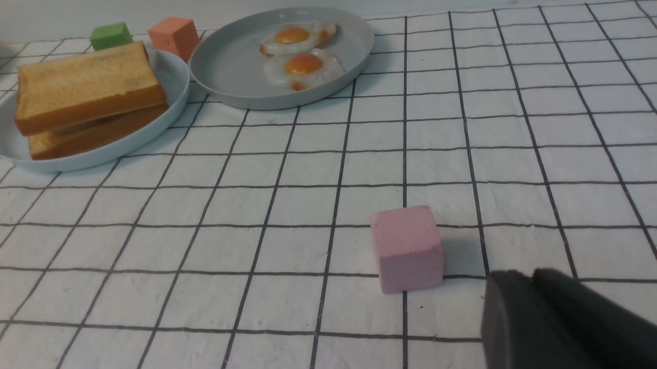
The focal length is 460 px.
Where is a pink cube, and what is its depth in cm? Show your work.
Position in the image: (408, 248)
Opposite edges: (401, 208), (415, 290)
Size in the image = √((415 - 401)² + (290 - 208)²) = 83 px
True size ≈ 4.8 cm
Depth = focal length · true size / size in the image = 460 · 4.8 / 83 = 26.6 cm
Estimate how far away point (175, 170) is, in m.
0.383
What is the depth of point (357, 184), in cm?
34.2
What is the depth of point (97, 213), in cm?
35.7
